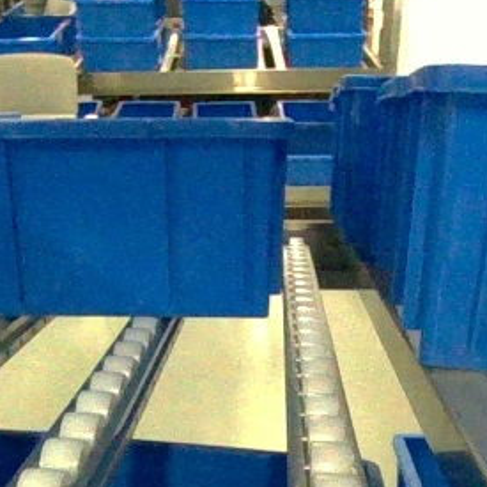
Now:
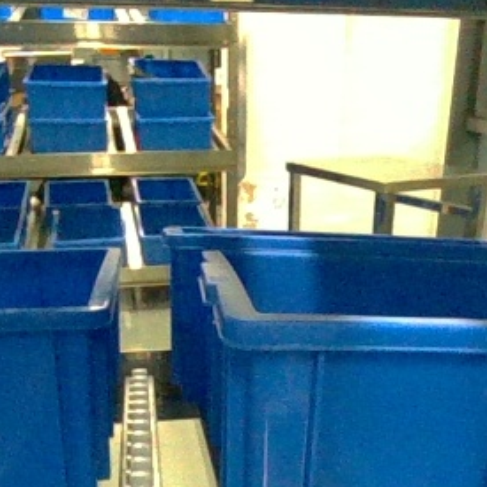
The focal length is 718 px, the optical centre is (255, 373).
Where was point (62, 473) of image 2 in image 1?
[242, 279]
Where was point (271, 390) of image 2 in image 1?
[464, 134]
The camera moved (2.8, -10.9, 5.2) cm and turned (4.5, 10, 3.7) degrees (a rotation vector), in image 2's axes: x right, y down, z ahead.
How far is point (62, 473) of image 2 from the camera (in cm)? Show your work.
In image 1: (242, 279)
Lens distortion: small
Without the rotation = (242, 279) rotated by (-4.5, -10, -3.7) degrees = (111, 340)
Parallax in y = 340 - 473 = -133 px
Pixels from centre = 340 - 373 = -33 px
Depth = (focal length · move down - pixels from centre · move ahead) / parallax = (718 · (-10.9) - (-33) · 5.2) / (-133) = (-7826.2 - (-171.6)) / (-133) = -7654.6 / (-133) = 57.6 cm
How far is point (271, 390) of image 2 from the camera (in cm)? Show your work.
In image 1: (464, 134)
Lens distortion: small
Without the rotation = (464, 134) rotated by (-4.5, -10, -3.7) degrees = (317, 194)
Parallax in y = 194 - 390 = -196 px
Pixels from centre = 194 - 373 = -179 px
Depth = (focal length · move down - pixels from centre · move ahead) / parallax = (718 · (-10.9) - (-179) · 5.2) / (-196) = (-7826.2 - (-930.8)) / (-196) = -6895.4 / (-196) = 35.2 cm
